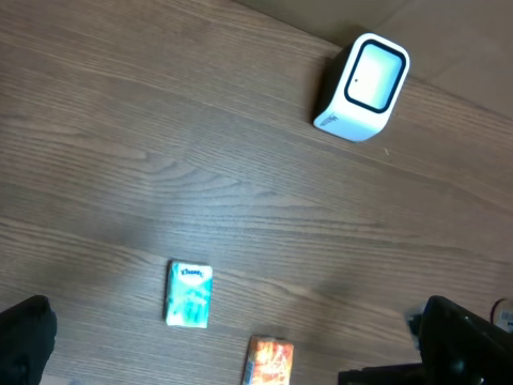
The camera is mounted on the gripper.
What's the biggest dimension of the teal packet near (189, 290), in mm? -> about 75 mm
From this vantage point, how far off is the teal packet near (189, 290), in mm? -> about 419 mm
Check whether the width of the teal packet near (189, 290) is under 30 mm. Write 1 for yes and 0 for no. -> 0
